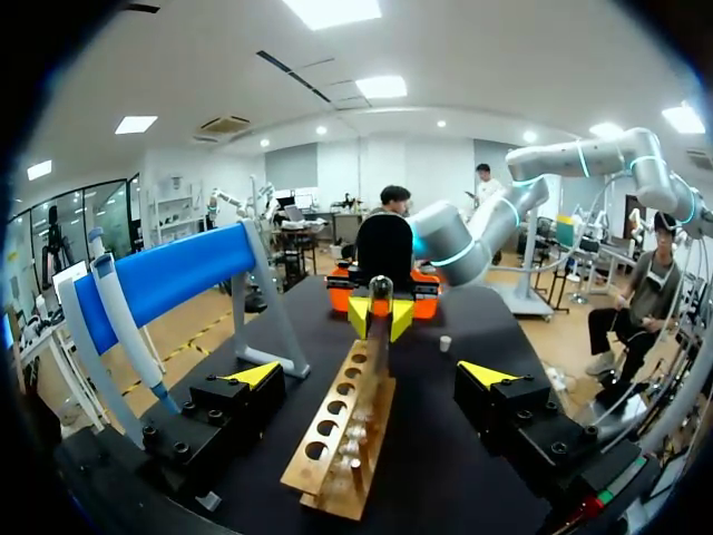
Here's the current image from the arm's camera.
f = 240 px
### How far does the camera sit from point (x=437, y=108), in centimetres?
292.0 centimetres

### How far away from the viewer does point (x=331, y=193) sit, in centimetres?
547.8 centimetres

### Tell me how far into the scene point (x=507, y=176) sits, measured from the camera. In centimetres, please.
437.8 centimetres

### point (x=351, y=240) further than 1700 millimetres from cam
Yep

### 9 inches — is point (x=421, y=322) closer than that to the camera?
Nope

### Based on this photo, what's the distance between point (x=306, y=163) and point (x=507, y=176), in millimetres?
4877 millimetres

